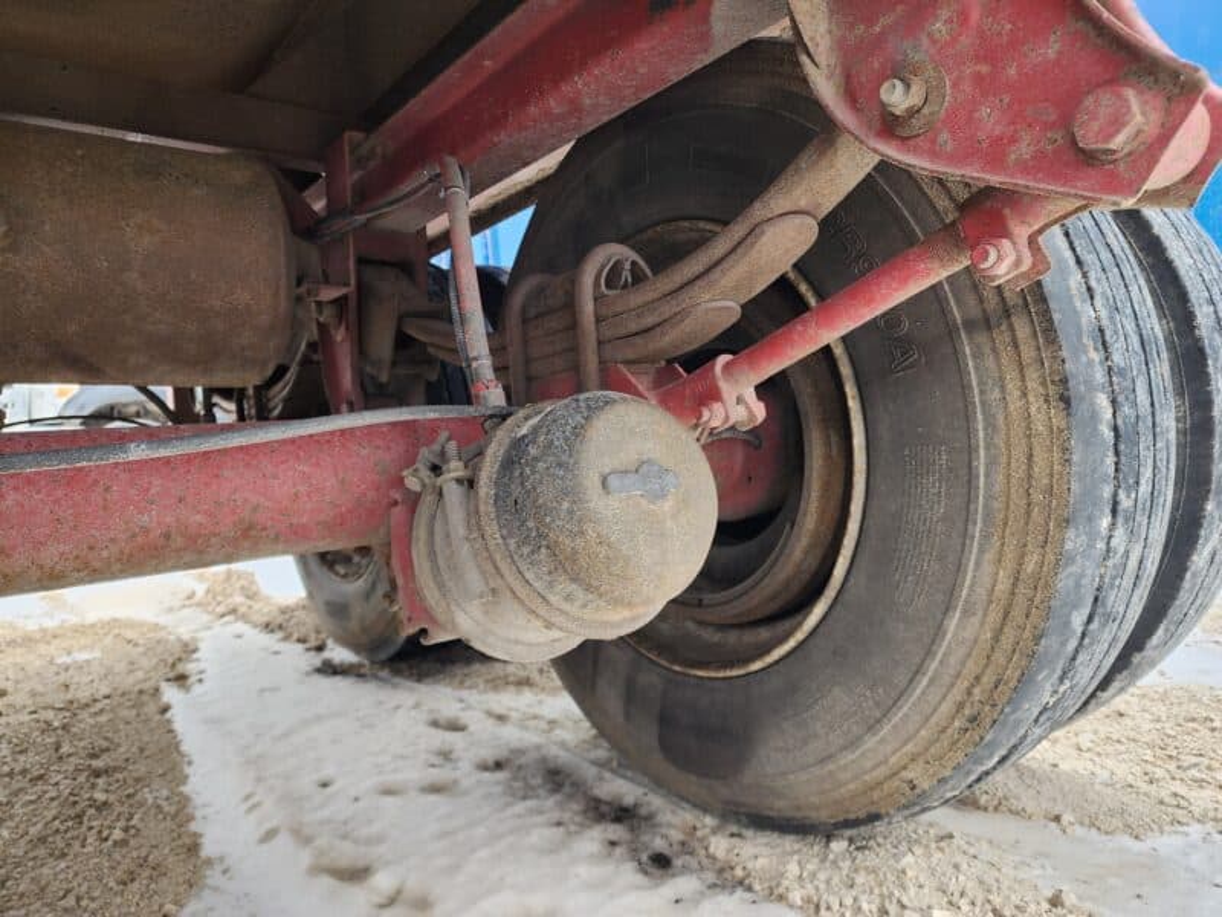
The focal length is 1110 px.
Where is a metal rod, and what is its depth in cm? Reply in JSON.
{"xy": [819, 324], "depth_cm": 115.8}
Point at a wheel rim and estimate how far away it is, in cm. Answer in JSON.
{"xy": [788, 541], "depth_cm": 145.9}
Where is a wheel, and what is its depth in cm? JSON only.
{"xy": [882, 495], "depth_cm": 132.2}
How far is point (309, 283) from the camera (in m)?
1.705
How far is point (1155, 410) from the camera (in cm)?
123.8
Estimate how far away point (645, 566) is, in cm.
108.4
